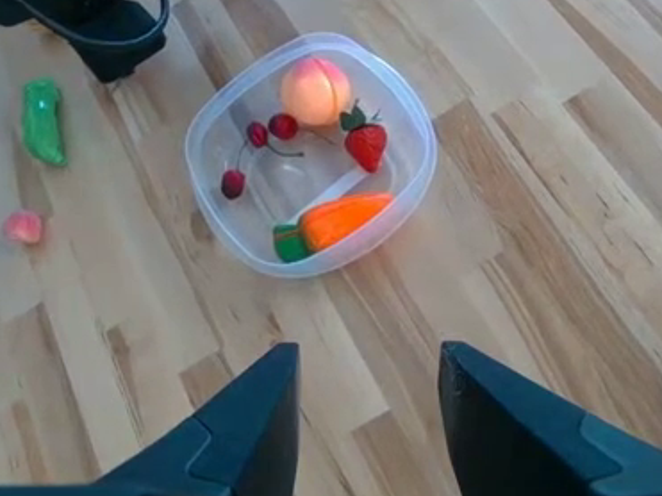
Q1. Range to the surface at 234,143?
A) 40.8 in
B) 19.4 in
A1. B

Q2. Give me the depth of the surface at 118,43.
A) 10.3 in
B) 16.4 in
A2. B

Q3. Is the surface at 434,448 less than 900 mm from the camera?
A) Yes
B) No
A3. A

